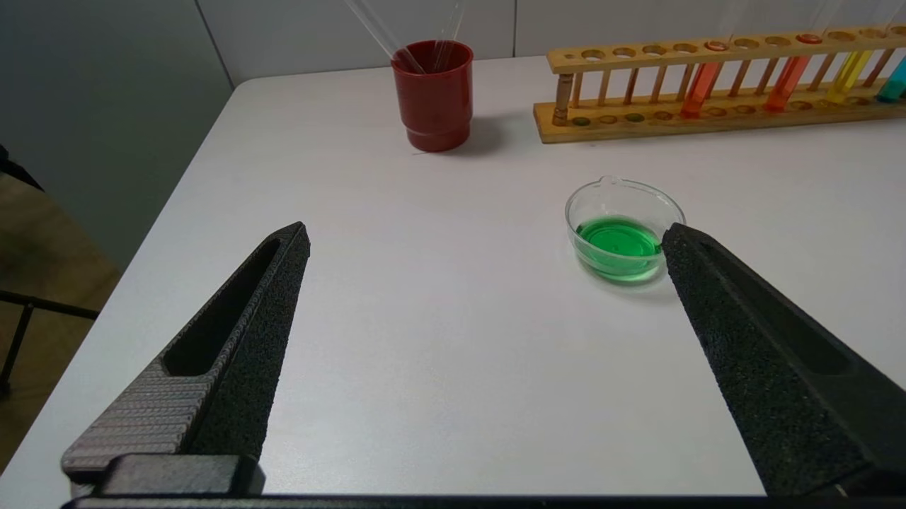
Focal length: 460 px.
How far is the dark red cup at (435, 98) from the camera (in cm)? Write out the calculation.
True size ≈ 7.3 cm
Edge pixels: (399, 105), (471, 92)
Size in pixels = √((471 - 399)² + (105 - 92)²) = 73 px
Depth = focal length · true size / size in pixels = 460 · 7.3 / 73 = 46.0 cm
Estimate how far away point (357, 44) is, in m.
0.628
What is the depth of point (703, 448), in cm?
26.7
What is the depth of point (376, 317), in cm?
35.0
